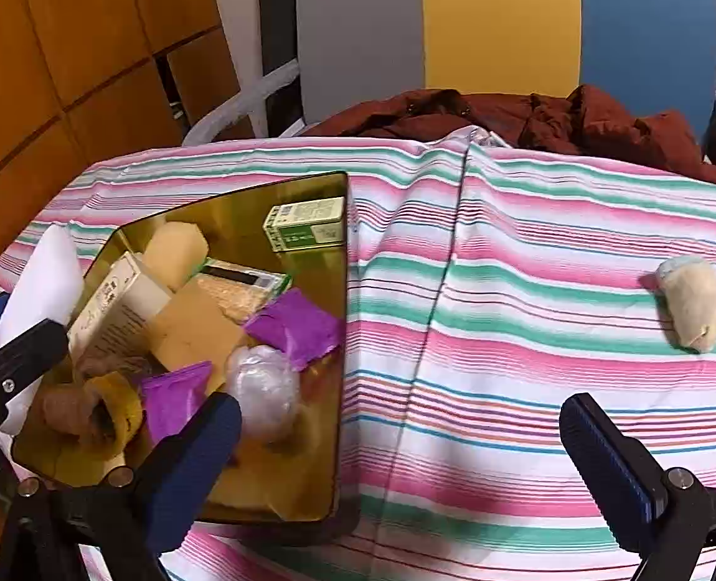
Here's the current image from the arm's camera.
Query: what is distance between the surface at (264,237) and the surface at (610,405)
Tell me briefly.
Result: Best guess: 32.2 cm.
Query: Range to the surface at (353,79)? Tell me briefly.
Result: Estimated at 91.2 cm.
Query: Guess how far the surface at (610,405) is from the lens. Tell me briefly.
Result: Approximately 19.4 cm.
Query: Depth reading at the surface at (499,368)? Answer in a sentence.
Result: The depth is 22.6 cm.
Query: Give the depth of the surface at (363,73) relative to the camera. Tell me briefly.
Result: Estimated at 89.0 cm.
Query: Is the surface at (603,87) nearer the camera than the surface at (165,213), or is it the reverse? Answer in a sentence.
Result: Pretty sure it's the surface at (165,213).
